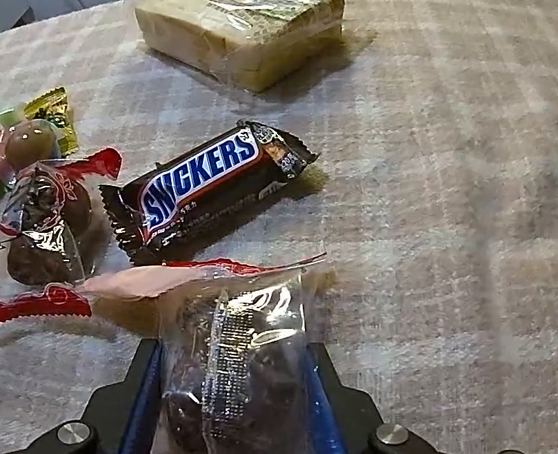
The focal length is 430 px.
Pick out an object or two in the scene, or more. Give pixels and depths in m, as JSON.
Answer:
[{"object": "checked tablecloth", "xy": [534, 222], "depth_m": 0.149}]

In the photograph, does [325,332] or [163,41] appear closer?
[325,332]

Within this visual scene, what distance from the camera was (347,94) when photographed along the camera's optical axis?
200 millimetres

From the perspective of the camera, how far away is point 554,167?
0.163 metres

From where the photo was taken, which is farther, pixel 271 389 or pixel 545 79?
pixel 545 79

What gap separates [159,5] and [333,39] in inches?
3.94

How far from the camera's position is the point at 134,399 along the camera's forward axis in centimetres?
8.4

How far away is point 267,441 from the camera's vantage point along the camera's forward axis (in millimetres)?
95

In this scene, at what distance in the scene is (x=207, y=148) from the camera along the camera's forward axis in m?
0.162

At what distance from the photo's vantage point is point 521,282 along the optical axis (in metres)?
0.135

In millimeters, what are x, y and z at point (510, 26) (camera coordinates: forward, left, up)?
(230, -157, 132)

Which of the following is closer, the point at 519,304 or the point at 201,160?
the point at 519,304

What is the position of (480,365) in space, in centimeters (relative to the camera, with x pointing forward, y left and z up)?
(12.0, -6.5, -4.2)

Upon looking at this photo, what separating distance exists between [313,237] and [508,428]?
0.316 ft

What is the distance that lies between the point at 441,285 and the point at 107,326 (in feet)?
0.390

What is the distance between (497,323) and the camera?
127 millimetres

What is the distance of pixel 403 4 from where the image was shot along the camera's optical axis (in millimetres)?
248
